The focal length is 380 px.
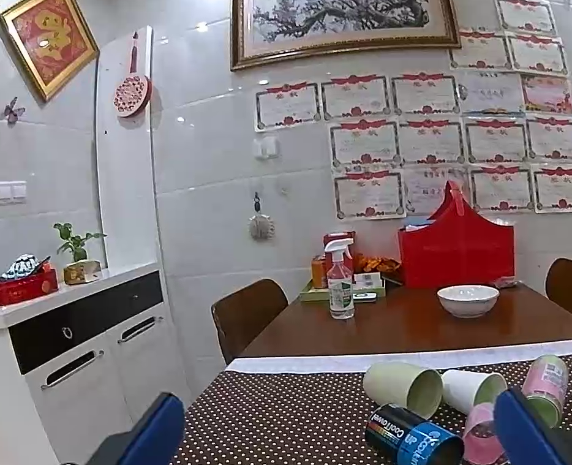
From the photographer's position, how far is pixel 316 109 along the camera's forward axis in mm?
1515

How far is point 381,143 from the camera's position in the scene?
145.4 cm

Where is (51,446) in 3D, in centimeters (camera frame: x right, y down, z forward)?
(-79.4, 63.9, 90.0)

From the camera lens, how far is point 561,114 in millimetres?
1235

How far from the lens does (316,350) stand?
0.800 metres

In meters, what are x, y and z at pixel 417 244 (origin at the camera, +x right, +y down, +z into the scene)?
(0.453, 0.036, 1.253)

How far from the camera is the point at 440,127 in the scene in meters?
1.387

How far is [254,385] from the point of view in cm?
65.7

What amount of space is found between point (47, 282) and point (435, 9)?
1851 mm

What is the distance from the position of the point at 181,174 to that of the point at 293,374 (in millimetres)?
1248

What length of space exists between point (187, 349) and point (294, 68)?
1.390 m

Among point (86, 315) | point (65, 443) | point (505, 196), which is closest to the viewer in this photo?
point (65, 443)

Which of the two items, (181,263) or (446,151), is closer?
(446,151)

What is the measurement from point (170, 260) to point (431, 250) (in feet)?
3.847

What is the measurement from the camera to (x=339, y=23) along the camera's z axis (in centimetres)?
144.8

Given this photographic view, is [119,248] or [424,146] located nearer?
[424,146]

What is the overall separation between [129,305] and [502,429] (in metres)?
1.585

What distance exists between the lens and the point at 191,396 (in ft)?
5.823

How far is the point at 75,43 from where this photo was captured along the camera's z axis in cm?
156.8

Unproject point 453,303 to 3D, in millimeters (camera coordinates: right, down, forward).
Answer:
(423, 174, 875)

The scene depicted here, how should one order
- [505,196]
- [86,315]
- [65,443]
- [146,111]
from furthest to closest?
[146,111]
[505,196]
[86,315]
[65,443]

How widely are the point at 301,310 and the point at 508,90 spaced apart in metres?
1.218

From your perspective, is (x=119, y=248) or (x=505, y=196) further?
(x=119, y=248)
